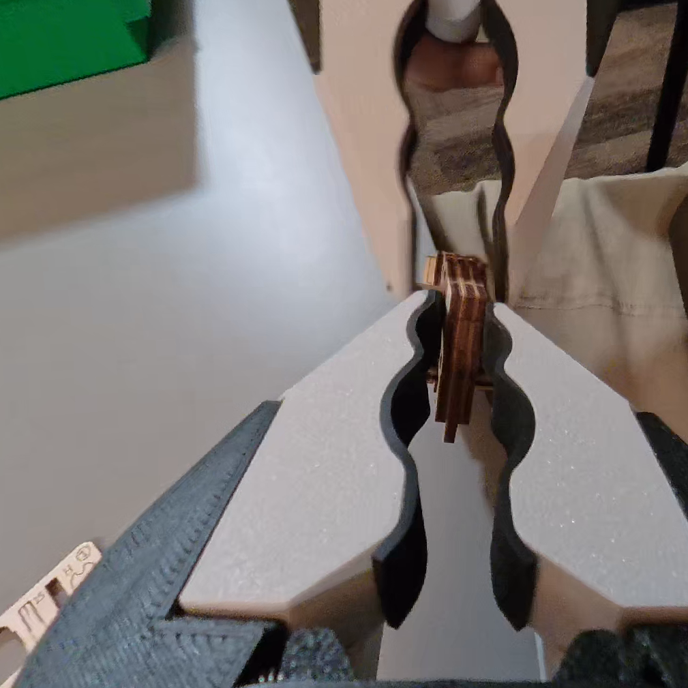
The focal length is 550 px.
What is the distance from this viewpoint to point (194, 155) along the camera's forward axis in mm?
325

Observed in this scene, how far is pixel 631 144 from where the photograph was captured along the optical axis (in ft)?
3.86

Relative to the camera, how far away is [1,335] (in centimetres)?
28.8

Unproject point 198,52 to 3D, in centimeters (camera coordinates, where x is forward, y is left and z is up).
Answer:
(38.3, 8.4, 18.5)

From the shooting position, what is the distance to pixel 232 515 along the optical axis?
0.08 m

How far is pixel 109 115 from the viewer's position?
1.205 ft

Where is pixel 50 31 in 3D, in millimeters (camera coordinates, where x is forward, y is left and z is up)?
(369, 160, 181)

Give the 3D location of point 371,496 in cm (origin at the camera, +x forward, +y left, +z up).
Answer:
(7.8, -0.5, -2.2)

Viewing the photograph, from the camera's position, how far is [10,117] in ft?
1.29

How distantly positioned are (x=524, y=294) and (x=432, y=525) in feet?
0.49

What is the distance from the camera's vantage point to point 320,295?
24.8cm

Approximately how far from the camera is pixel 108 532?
0.22m

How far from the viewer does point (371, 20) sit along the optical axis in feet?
0.47
